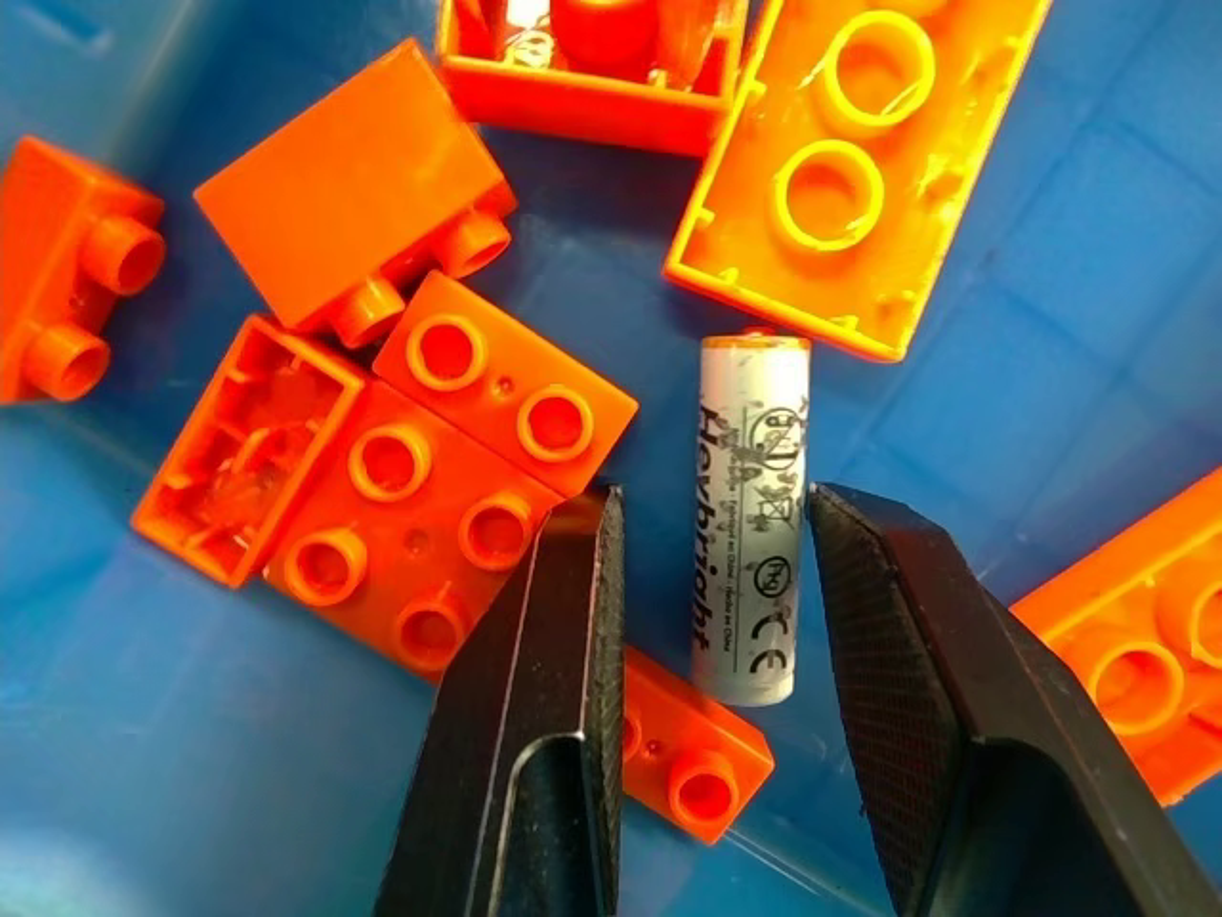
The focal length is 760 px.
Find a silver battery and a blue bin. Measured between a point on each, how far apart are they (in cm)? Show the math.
Silver battery: at (751, 518), depth ≈ 9.8 cm
Blue bin: at (1070, 365), depth ≈ 10.8 cm
Gap in the image plane ≈ 5.2 cm
Depth gap = 10.8 − 9.8 = 1.0 cm
Distance = √(gap in the image plane² + depth gap²) = √(5.2² + 1.0²) = 5.3 cm
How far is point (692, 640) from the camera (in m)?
0.106
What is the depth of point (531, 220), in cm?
10.4
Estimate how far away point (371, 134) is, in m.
0.086
